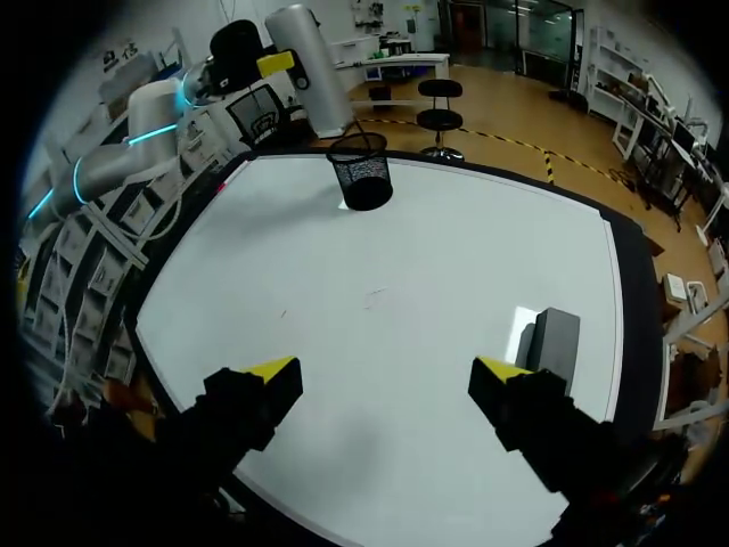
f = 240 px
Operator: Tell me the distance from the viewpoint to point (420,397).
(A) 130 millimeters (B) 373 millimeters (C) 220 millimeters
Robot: C
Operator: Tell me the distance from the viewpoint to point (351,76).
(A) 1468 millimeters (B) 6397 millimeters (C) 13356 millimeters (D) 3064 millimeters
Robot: D
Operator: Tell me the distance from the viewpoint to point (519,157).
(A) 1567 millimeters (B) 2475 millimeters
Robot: A
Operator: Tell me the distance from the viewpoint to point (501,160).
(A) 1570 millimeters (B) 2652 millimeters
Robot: A
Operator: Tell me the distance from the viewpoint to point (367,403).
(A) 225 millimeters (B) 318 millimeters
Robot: A
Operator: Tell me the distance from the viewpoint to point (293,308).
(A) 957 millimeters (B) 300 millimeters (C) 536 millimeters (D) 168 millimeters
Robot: B
